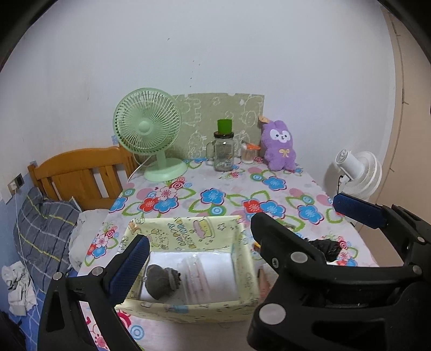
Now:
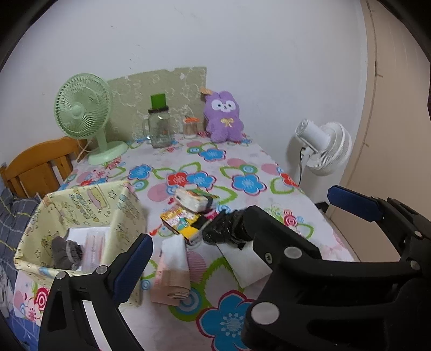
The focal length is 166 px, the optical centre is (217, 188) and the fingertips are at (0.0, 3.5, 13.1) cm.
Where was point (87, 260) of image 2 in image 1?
[193, 287]
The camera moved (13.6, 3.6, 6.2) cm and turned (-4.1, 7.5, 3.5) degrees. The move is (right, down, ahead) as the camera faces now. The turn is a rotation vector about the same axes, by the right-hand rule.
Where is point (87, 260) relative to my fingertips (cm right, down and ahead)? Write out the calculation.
In image 1: (193, 287)
Lens distortion: too large to triangulate
Estimated depth ≈ 18.0 cm
Right of the camera ≈ -20.1 cm
Down from the camera ≈ 11.1 cm
Offset = (right, down, depth) − fingertips = (-20.1, 11.1, 18.0) − (0.0, 3.5, 13.1) = (-20.1, 7.6, 4.9) cm
Between the fingers? no
